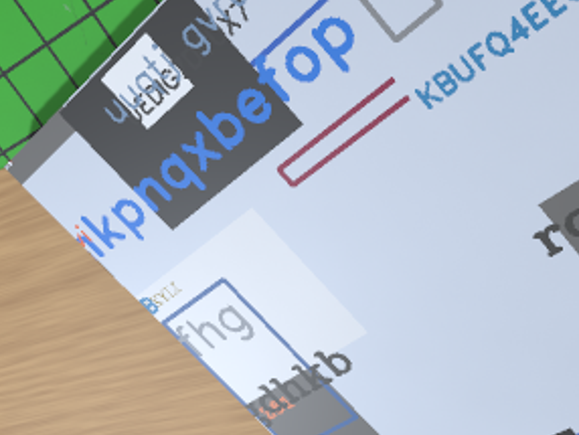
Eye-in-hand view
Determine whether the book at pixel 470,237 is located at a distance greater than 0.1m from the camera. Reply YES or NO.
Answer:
YES
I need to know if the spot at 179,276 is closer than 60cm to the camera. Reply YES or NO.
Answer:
YES
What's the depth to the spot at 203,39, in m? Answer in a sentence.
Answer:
The depth of the spot at 203,39 is 0.214m.
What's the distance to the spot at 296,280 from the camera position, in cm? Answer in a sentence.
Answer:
From the lens, the spot at 296,280 is about 24.1cm away.
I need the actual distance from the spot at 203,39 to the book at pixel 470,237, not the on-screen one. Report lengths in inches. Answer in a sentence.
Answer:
The real-world distance between the spot at 203,39 and the book at pixel 470,237 is approximately 3.5in.
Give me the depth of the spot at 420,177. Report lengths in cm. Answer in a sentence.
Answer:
Along the camera's viewing axis, the spot at 420,177 is 21.4cm out.
